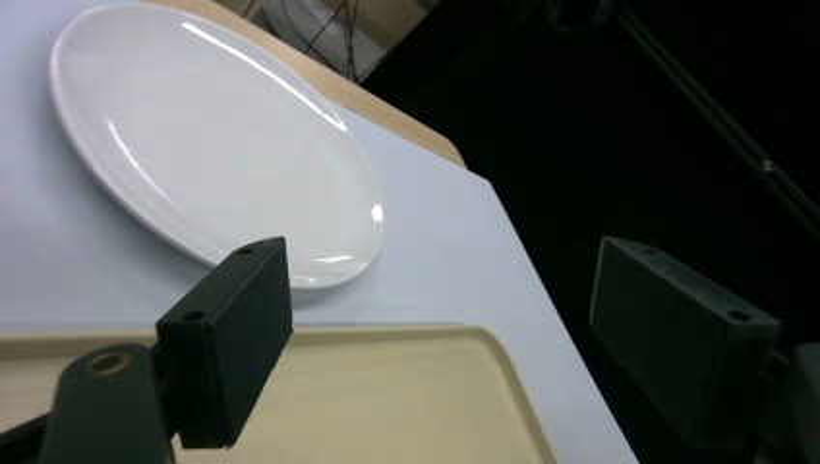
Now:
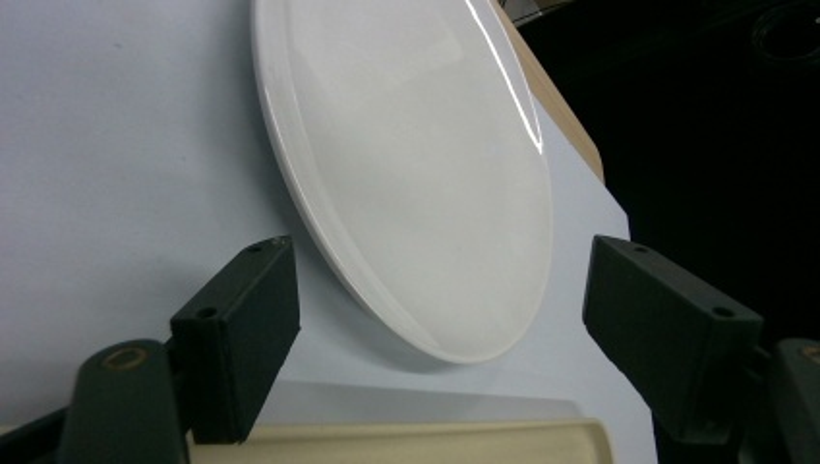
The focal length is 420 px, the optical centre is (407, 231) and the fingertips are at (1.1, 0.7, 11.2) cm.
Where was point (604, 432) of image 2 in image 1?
[491, 335]
